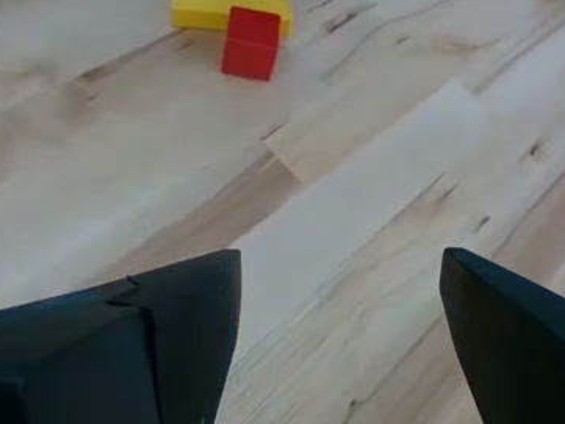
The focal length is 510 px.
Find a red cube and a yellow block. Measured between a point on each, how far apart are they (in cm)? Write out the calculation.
Red cube: at (254, 25), depth ~ 29.7 cm
Yellow block: at (202, 0), depth ~ 31.2 cm
Offset across the image ~ 3.9 cm
Depth offset = 31.2 - 29.7 = 1.5 cm
Distance = sqrt(offset across the image**2 + depth offset**2) = sqrt(3.9**2 + 1.5**2) = 4.2 cm
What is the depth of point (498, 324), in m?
0.082
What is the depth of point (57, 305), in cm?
6.1
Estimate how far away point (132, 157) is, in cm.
26.8
